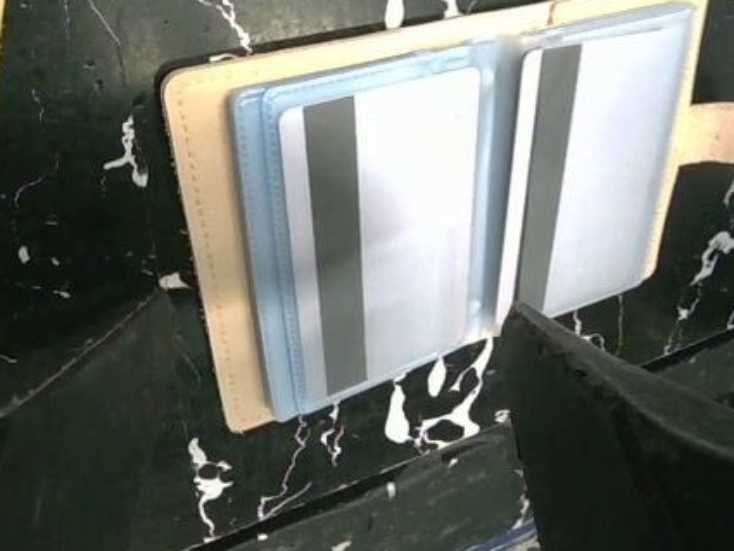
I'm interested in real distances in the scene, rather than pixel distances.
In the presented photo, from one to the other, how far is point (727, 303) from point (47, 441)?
28.1 centimetres

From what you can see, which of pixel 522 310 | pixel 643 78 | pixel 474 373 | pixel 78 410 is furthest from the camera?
pixel 474 373

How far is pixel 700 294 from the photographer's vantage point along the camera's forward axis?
0.28 m

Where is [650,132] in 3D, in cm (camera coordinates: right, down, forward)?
(8.4, -4.2, 20.0)

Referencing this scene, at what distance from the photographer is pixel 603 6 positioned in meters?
0.17

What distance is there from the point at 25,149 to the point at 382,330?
0.10 meters

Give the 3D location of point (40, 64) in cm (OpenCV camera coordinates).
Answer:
(-6.3, -4.1, 12.5)

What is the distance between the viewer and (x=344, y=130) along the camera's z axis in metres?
0.15

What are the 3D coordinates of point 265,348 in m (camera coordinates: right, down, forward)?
(-0.027, 0.019, 0.177)

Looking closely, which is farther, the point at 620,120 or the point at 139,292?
the point at 620,120

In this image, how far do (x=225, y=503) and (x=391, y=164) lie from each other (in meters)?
0.12

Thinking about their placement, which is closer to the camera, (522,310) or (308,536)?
(522,310)

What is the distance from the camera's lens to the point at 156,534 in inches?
7.97

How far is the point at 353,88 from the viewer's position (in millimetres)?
151

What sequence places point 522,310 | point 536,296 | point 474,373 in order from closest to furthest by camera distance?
point 522,310 < point 536,296 < point 474,373

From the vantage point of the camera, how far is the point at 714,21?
0.20 m

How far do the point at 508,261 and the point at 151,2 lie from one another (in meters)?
0.12

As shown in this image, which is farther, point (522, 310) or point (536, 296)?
point (536, 296)

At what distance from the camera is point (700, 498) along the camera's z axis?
0.07m

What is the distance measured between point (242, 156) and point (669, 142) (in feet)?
0.44

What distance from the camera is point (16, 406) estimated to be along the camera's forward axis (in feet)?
0.28

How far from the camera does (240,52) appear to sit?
0.14m

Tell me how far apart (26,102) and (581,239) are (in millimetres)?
157
